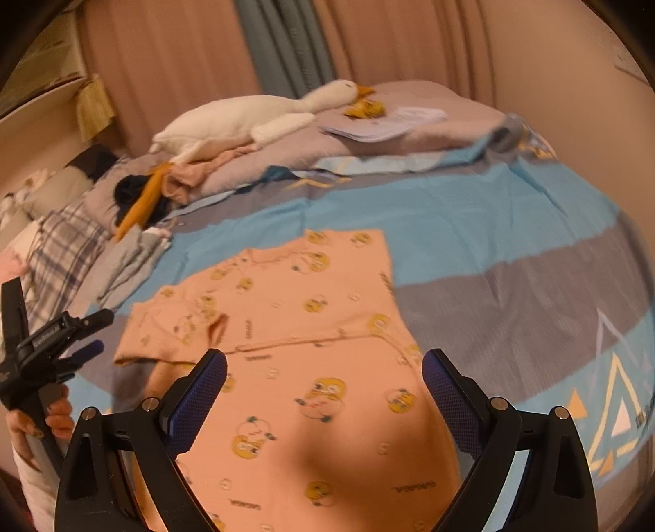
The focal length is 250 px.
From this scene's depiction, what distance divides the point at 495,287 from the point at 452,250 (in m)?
0.079

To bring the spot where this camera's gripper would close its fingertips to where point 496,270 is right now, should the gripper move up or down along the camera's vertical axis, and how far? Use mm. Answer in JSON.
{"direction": "up", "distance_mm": 49}

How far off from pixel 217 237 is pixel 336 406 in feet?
1.282

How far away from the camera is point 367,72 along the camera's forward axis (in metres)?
0.945

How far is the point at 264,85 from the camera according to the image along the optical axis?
1007mm

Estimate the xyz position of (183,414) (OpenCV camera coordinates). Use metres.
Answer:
(-0.049, 0.045, 0.067)

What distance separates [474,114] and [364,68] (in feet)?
2.555

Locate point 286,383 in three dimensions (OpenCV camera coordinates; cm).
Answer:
(-4.0, 10.2, 23.6)

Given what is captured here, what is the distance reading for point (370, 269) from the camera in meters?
0.302

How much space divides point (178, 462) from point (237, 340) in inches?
6.67

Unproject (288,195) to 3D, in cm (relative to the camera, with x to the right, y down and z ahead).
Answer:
(-7.5, -16.8, 47.4)

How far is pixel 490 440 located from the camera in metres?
0.050

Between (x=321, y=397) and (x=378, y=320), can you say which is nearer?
(x=321, y=397)

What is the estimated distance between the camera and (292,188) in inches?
19.01

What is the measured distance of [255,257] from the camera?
0.393 meters

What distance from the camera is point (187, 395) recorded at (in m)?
0.074

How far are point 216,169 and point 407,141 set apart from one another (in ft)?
1.749

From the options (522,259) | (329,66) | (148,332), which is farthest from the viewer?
(329,66)

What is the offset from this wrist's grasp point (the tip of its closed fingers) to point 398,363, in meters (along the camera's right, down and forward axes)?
(0.067, 0.041, 0.095)

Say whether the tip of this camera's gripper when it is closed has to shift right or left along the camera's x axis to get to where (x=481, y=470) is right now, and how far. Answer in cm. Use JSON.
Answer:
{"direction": "right", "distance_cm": 3.7}

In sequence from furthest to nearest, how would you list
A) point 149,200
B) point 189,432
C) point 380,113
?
point 380,113, point 149,200, point 189,432

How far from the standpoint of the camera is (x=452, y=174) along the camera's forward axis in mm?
418

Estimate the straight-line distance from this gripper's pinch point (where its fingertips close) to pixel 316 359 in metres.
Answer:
0.128

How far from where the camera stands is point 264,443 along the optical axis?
19.5 cm

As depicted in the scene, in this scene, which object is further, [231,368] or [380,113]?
[380,113]

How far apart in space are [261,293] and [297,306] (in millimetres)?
61

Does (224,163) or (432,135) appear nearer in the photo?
(432,135)
